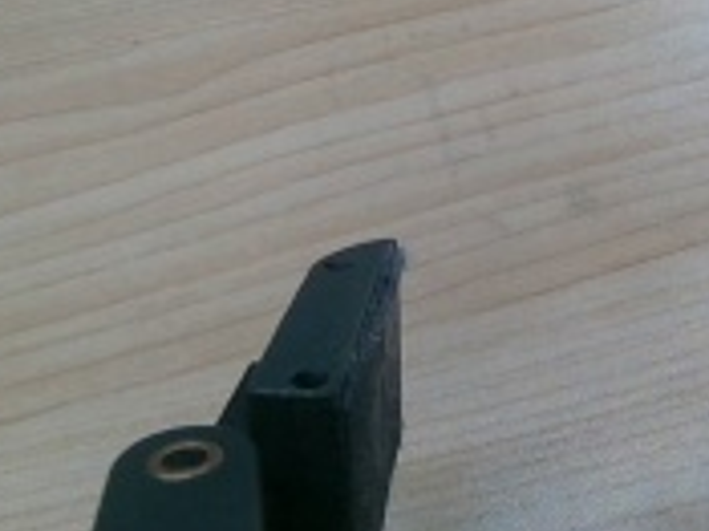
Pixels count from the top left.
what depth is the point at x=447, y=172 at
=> 16.6 cm
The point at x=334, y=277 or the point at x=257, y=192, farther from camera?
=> the point at x=257, y=192
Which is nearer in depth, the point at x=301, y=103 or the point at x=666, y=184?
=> the point at x=666, y=184
